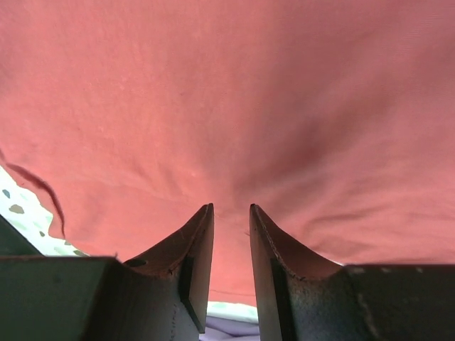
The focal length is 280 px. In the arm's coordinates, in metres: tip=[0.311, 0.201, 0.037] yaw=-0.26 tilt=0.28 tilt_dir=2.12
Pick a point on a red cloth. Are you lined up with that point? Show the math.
Red cloth: pixel (147, 110)
Spot straight below the gripper: (239, 178)
Gap right in the picture ≈ -0.052 m
Gap up in the picture ≈ 0.039 m
Picture right, in the arm's axes = (cos(yaw), sin(yaw)) = (cos(-0.26), sin(-0.26)) = (0.966, -0.257)
Picture up, in the arm's axes = (-sin(yaw), cos(yaw)) = (0.257, 0.966)
Move = gap right * picture right + gap up * picture up = -0.052 * (0.966, -0.257) + 0.039 * (0.257, 0.966) = (-0.040, 0.051) m
New position = tip + move = (0.311, 0.201) + (-0.040, 0.051) = (0.271, 0.252) m
Distance to move = sqrt((-0.040)^2 + 0.051^2) = 0.065 m
Lined up (within 0.02 m)? 0.065 >= 0.02, so no
